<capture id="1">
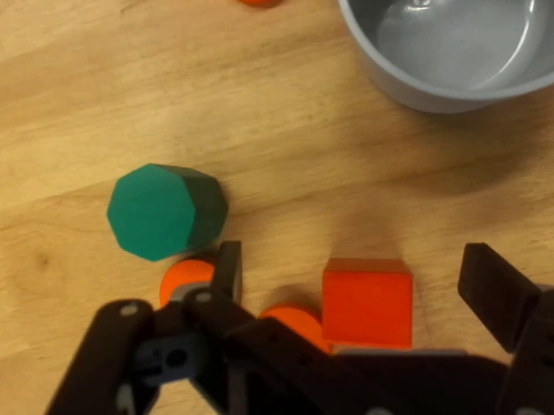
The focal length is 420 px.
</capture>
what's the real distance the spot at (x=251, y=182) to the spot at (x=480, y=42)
112 millimetres

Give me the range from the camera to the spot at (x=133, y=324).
102 millimetres

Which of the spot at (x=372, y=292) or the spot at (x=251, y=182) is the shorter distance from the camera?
The spot at (x=372, y=292)

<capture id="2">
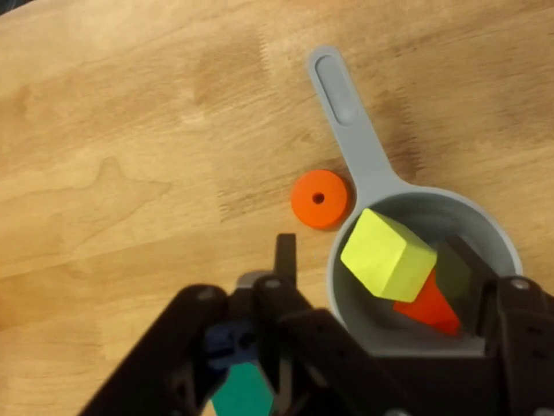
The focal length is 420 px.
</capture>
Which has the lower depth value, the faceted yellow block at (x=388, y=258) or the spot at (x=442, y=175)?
The faceted yellow block at (x=388, y=258)

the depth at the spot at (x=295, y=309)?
106 millimetres

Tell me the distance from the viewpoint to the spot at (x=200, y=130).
302 millimetres

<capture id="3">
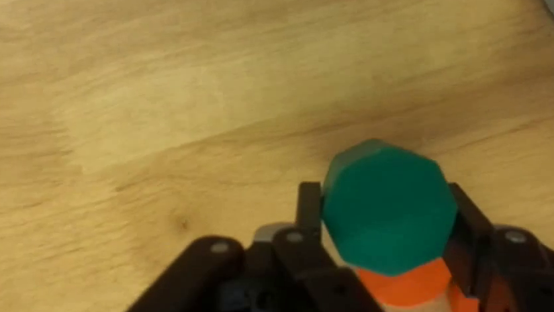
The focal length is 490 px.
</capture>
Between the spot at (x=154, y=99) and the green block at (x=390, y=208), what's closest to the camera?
The green block at (x=390, y=208)

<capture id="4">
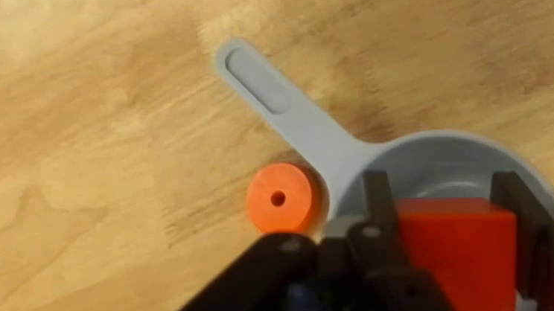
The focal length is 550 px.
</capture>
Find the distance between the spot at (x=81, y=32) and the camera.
355 millimetres

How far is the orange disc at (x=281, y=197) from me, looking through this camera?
271 millimetres

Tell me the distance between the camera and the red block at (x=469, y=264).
143 millimetres

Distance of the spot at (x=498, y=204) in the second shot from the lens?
236 millimetres

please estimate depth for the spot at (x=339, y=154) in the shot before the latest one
184 millimetres

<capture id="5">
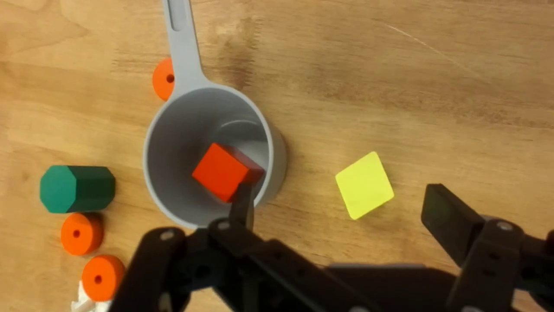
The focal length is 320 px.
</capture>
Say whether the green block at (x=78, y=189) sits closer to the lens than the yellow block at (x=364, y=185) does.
No

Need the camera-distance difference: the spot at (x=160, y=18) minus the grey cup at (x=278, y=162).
80 millimetres

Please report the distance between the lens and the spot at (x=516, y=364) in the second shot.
82 millimetres

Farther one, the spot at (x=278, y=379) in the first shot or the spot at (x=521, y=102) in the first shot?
The spot at (x=521, y=102) in the first shot

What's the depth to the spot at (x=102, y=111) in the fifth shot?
284 millimetres

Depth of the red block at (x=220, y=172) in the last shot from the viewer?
210 millimetres

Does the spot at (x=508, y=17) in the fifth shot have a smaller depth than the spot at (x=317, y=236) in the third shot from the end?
No

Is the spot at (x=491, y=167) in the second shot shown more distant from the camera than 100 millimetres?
Yes

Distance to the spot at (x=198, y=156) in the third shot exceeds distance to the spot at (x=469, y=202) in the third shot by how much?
54 millimetres

